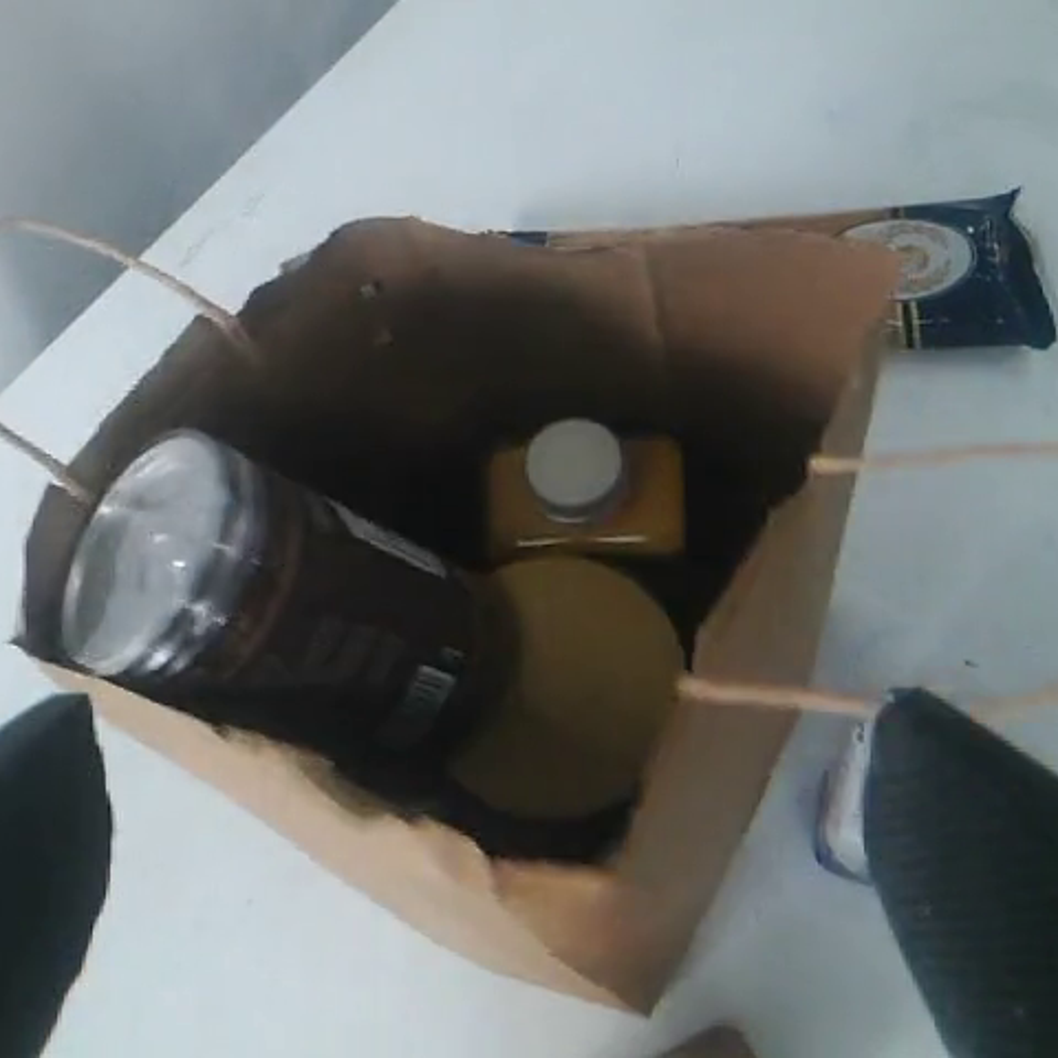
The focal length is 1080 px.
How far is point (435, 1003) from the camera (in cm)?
48.5
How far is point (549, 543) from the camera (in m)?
0.407
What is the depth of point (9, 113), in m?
0.663
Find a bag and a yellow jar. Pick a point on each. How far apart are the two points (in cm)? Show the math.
Bag: pixel (763, 598), depth: about 28.1 cm
Yellow jar: pixel (580, 488), depth: about 40.4 cm
Difference in the image plane: about 4.5 cm
Depth difference = 40.4 - 28.1 = 12.3 cm
Distance = sqrt(difference in the image plane^2 + depth difference^2) = sqrt(4.5^2 + 12.3^2) = 13.1 cm
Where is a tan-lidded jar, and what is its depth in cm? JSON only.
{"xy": [565, 715], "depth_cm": 35.6}
